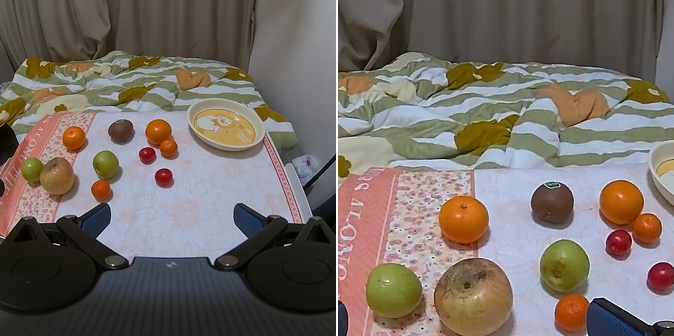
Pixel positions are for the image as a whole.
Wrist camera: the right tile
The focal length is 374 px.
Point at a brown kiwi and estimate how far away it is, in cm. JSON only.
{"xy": [551, 202], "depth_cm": 44.1}
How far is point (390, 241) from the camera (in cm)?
44.5
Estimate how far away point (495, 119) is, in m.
1.048
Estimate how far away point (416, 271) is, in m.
0.410
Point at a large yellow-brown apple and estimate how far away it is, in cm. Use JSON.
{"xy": [473, 297], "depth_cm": 31.0}
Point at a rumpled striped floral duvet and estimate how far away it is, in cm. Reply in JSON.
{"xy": [418, 120], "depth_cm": 102.6}
